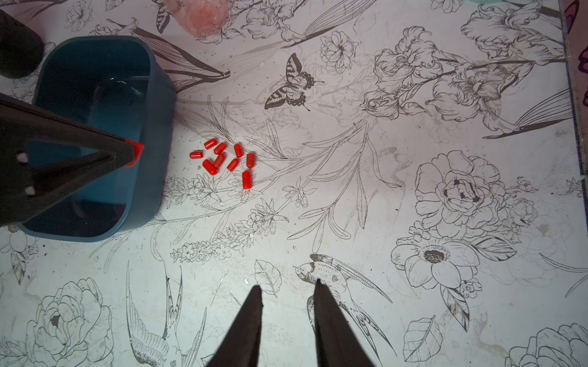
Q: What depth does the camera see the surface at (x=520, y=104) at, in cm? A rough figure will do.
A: 27 cm
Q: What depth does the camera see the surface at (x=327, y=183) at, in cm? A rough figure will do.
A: 28 cm
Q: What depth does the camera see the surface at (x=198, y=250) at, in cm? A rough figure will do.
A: 29 cm
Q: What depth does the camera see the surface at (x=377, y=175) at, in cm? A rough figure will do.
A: 28 cm
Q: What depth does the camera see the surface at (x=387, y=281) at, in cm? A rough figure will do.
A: 26 cm
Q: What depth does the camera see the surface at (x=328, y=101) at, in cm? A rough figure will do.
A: 30 cm
